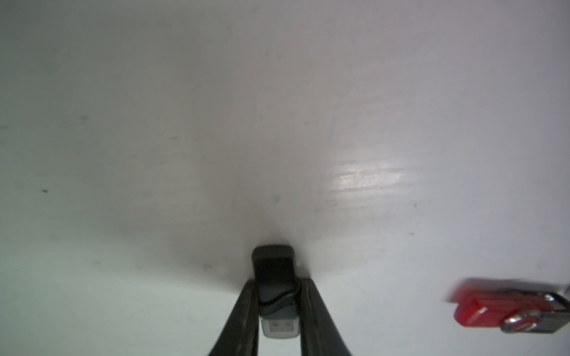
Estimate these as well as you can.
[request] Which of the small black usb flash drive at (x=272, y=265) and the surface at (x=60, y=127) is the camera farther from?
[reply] small black usb flash drive at (x=272, y=265)
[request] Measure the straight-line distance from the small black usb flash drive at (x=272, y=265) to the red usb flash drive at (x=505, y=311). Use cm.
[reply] 10.6
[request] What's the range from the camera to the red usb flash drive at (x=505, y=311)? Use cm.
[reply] 8.8
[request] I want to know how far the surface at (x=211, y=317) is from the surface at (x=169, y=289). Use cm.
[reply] 2.6
